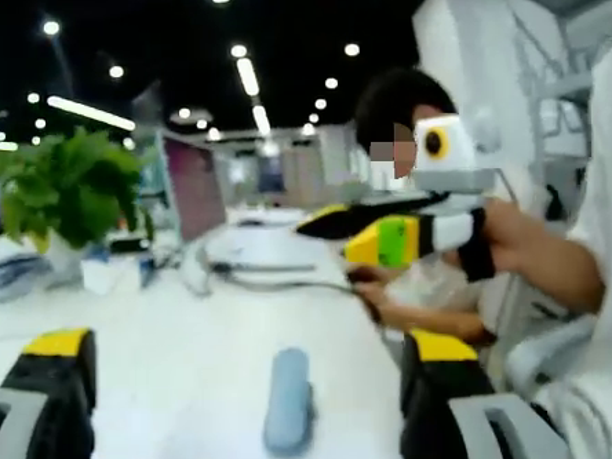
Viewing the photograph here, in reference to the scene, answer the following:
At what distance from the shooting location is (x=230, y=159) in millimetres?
5807

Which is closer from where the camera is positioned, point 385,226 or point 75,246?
point 385,226

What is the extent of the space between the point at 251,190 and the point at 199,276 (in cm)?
568.4

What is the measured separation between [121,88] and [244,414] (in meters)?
5.37

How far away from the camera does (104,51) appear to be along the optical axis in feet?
8.81

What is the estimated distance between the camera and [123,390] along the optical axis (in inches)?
6.92

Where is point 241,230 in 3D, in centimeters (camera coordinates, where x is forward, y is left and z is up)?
(82.4, 18.3, -0.5)

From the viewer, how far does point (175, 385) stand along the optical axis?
19.9 cm

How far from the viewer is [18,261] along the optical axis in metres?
0.36

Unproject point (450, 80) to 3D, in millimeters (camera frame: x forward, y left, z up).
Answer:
(2232, -1401, 1314)

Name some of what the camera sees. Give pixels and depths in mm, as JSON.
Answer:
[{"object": "tabletop", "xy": [164, 328], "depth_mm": 290}]

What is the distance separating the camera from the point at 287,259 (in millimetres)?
548

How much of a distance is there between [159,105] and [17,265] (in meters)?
1.64

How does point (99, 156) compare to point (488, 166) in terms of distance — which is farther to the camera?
point (99, 156)

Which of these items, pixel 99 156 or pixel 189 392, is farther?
pixel 99 156

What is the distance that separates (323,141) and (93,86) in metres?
4.58

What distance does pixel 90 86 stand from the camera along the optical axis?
3.40m

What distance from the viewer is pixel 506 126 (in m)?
1.74
